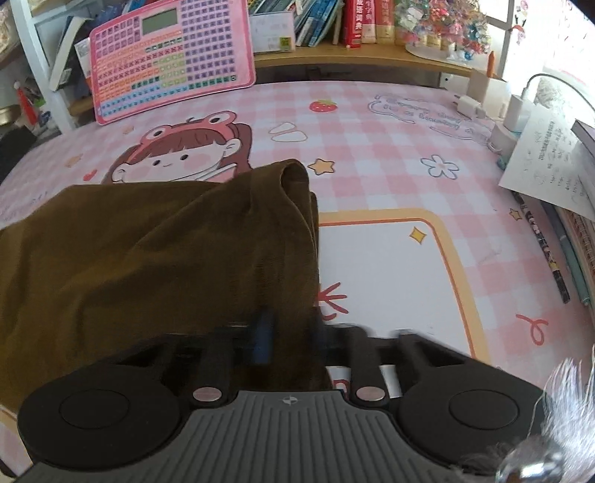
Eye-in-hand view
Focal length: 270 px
The camera's distance to the pink keyboard toy seen at (171, 55) comes out to 35.7 cm.
When the point at (456, 217) and the point at (225, 365) are compared by camera distance, the farther is the point at (456, 217).
Judging by eye, the point at (524, 275) is 16.5 cm from the camera.
The bookshelf seen at (322, 57) has a depth from the camera of 38.8 cm.
Measured in 3D, the distance from the bookshelf seen at (322, 57) to the pink keyboard toy seen at (171, 55) is 25.7 cm.
The segment joining the mat seen at (390, 156) and the point at (391, 132) has a length of 5.0 cm.
The distance separating the point at (310, 16) and the point at (357, 202) is roughly 41.1 cm.
The distance between the lens and the point at (357, 202) is 22.3 cm.
